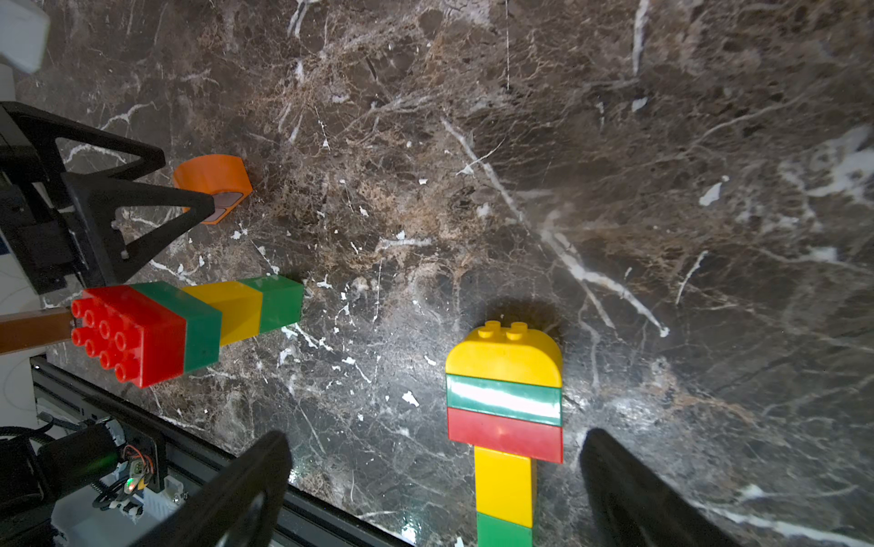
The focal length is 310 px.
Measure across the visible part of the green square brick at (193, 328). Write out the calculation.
True span ~ 6.2 cm
Edge pixels: (165, 282), (215, 362)
Span in pixels = sqrt((215 - 165)**2 + (362 - 282)**2) = 94 px
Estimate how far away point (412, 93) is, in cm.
20.6
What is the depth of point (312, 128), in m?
0.242
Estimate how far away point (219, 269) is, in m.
0.306
